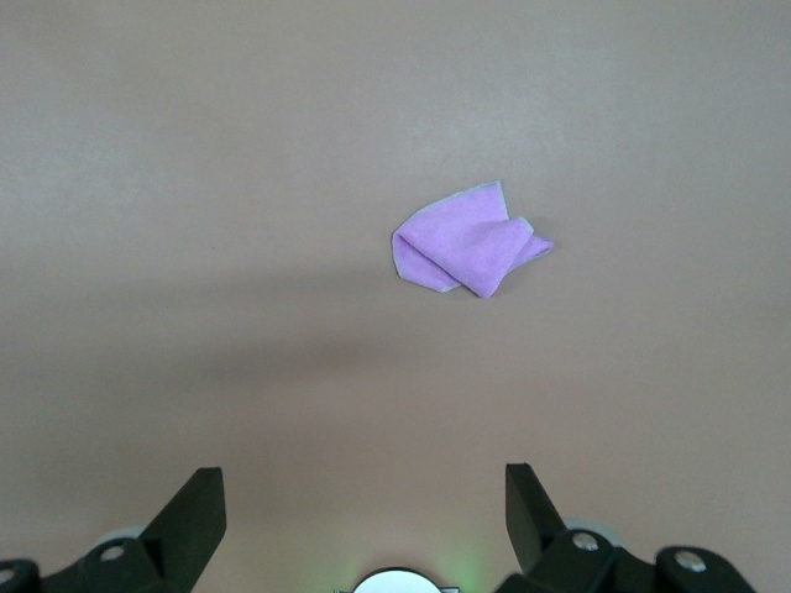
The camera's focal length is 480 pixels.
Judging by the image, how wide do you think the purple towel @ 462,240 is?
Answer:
14.3 cm
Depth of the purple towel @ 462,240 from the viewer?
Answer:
Approximately 58.6 cm.
